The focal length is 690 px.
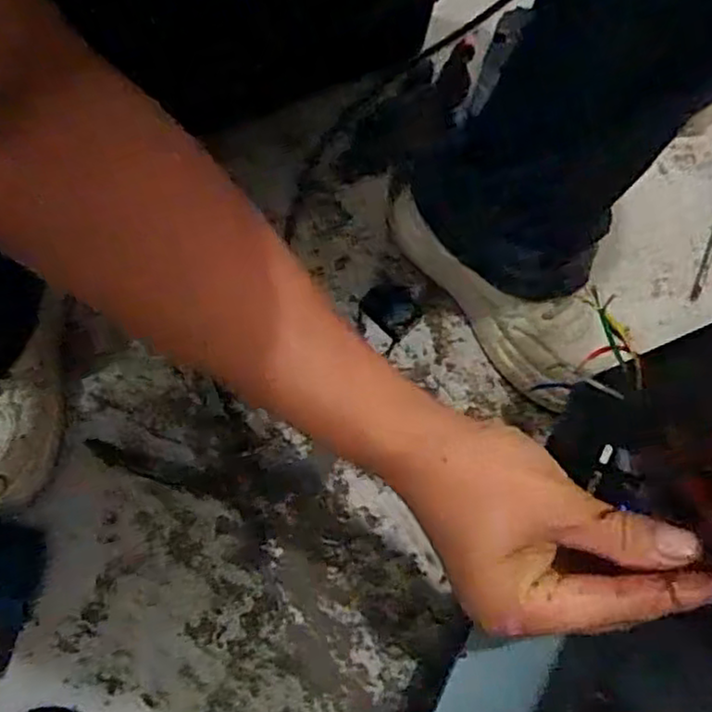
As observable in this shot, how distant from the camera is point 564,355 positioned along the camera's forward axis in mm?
543

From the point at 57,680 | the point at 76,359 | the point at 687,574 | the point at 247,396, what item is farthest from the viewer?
the point at 76,359

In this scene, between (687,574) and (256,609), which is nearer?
(687,574)

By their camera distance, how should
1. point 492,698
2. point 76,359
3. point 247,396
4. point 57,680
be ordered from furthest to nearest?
point 76,359
point 57,680
point 492,698
point 247,396

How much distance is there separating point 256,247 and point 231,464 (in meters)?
0.327

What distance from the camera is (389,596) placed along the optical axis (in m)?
0.542

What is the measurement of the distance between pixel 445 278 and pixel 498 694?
0.350 metres

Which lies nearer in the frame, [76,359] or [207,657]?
[207,657]

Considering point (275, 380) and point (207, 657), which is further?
point (207, 657)

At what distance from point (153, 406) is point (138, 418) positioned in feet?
0.052

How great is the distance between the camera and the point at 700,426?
12.20 inches

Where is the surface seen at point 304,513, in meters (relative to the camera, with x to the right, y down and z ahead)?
(-0.044, 0.133, 0.557)

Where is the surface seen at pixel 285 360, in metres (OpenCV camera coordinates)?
(-0.027, 0.003, 0.263)

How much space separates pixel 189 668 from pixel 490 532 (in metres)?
0.374

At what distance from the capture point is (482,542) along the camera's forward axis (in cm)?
24.4

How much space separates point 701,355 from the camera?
309 mm

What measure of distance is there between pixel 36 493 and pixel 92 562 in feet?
0.232

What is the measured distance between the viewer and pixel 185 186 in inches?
10.79

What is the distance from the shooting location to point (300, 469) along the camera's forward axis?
0.567 metres

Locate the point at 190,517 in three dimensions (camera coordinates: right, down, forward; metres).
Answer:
(-0.138, 0.136, 0.553)

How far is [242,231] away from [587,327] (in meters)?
0.366

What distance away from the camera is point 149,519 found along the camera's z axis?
0.547 metres

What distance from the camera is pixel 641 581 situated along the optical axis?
0.237 m
